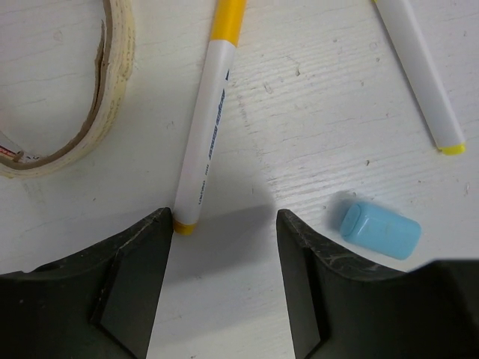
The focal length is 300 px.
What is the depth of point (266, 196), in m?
0.16
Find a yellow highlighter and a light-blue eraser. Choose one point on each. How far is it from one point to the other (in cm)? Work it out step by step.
Yellow highlighter: pixel (215, 87), depth ≈ 13.8 cm
Light-blue eraser: pixel (375, 228), depth ≈ 15.2 cm
Offset across the image ≈ 10.7 cm
Depth offset = 15.2 - 13.8 = 1.4 cm
Total distance = sqrt(offset across the image^2 + depth offset^2) = sqrt(10.7^2 + 1.4^2) = 10.8 cm
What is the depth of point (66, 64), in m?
0.13
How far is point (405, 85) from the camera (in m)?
0.15
